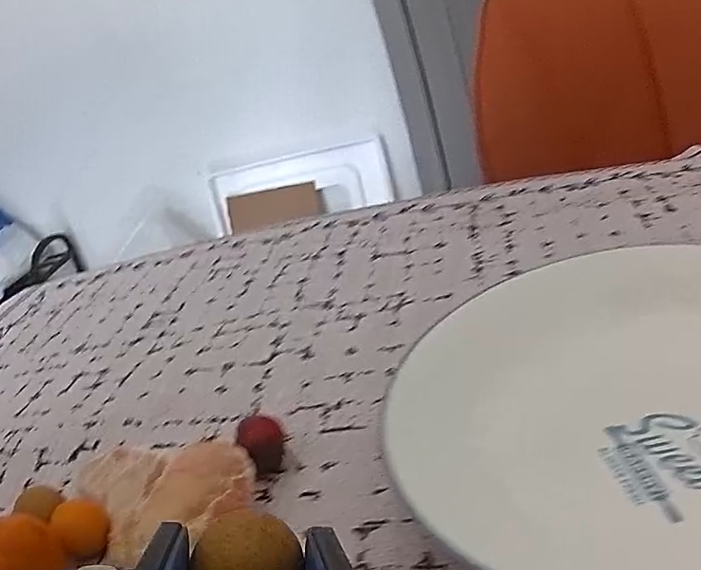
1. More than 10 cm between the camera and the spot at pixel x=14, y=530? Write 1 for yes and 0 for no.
1
